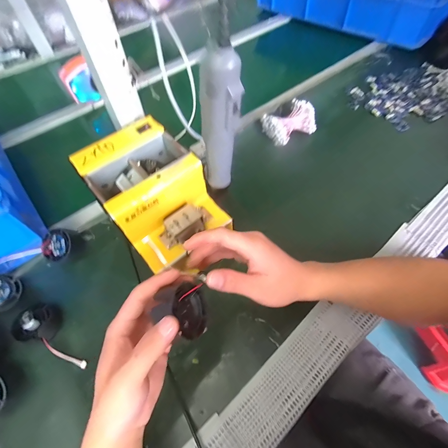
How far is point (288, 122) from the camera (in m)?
0.500
